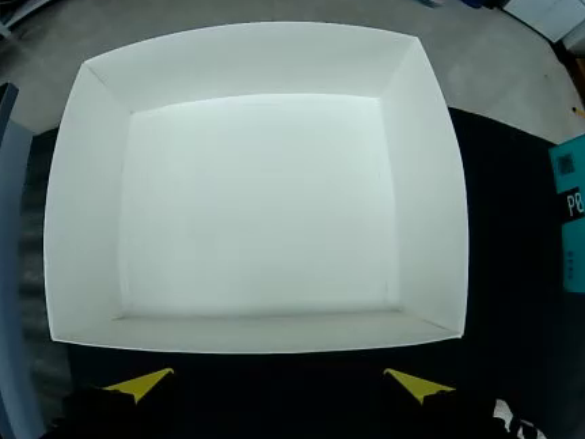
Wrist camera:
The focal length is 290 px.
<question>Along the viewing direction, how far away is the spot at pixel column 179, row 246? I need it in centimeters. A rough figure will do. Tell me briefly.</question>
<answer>34 centimetres, roughly.</answer>
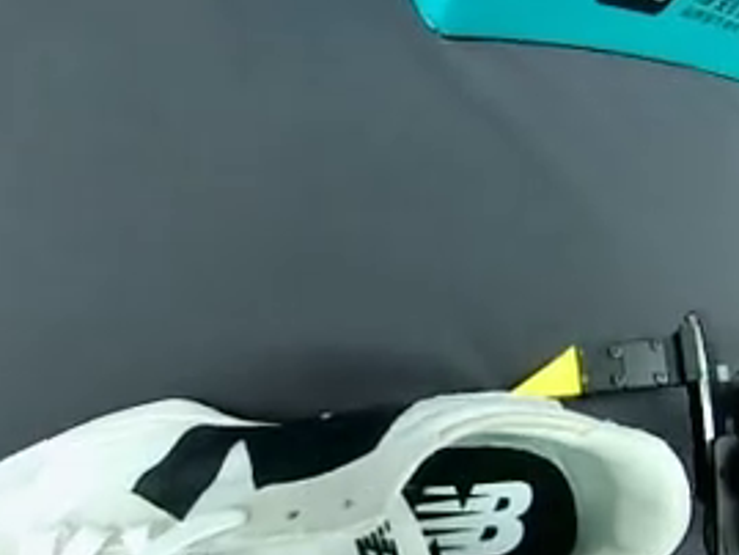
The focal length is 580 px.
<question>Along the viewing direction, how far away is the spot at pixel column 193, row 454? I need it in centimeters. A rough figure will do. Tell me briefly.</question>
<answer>18 centimetres, roughly.</answer>
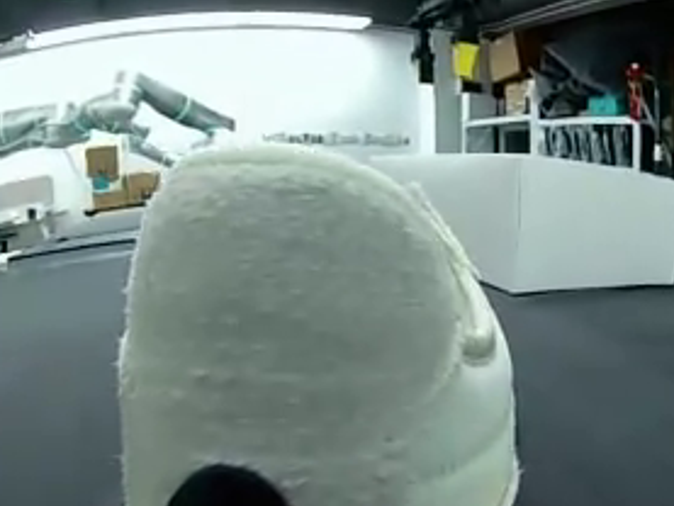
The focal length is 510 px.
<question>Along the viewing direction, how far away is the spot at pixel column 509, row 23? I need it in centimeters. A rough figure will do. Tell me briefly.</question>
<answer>477 centimetres, roughly.</answer>
